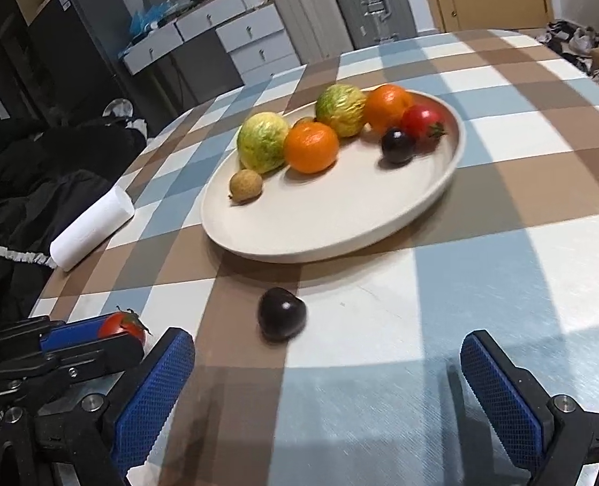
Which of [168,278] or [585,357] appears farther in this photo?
[168,278]

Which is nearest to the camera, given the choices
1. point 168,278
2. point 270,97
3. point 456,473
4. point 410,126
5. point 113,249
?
point 456,473

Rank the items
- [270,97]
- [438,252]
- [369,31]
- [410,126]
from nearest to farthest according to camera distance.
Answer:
[438,252] → [410,126] → [270,97] → [369,31]

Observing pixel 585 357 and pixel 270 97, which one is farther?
pixel 270 97

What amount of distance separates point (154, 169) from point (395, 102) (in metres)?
0.369

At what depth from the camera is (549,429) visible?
2.00 inches

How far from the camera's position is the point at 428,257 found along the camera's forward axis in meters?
0.165

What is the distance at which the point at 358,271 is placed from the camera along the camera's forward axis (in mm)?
178

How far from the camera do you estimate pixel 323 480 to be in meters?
0.109

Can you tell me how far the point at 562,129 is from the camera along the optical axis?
18.5 cm

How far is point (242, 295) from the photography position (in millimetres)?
200

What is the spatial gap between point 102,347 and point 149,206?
0.857 ft

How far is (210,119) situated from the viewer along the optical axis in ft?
1.695

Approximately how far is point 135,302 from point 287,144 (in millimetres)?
177

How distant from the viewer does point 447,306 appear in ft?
0.465

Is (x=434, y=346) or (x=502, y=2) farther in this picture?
(x=502, y=2)

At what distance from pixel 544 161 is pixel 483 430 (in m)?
0.177

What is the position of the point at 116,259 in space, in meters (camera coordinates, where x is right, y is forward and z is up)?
(-0.194, 0.309, -0.017)

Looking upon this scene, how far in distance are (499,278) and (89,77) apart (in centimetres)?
241.9

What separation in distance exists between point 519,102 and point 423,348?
24.4 cm

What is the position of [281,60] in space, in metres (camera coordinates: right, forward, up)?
(-0.118, 1.612, 1.005)

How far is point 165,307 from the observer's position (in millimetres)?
223

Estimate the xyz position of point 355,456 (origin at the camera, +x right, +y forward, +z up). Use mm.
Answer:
(21, 112, -87)
